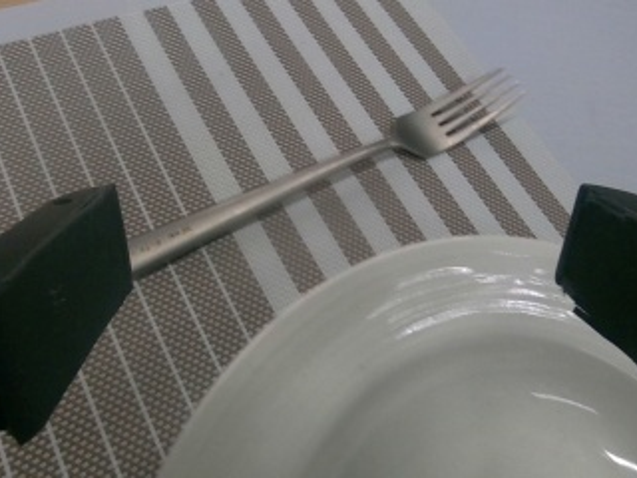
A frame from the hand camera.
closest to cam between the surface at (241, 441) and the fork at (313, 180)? The surface at (241, 441), I think.
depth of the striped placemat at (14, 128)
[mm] Somewhere near 158 millimeters.
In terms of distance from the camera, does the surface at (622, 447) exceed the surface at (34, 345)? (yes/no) yes
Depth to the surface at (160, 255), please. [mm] About 148 millimeters from the camera.
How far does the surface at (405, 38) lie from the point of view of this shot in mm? 217 millimeters from the camera.
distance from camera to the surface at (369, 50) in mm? Estimated at 209 millimeters.
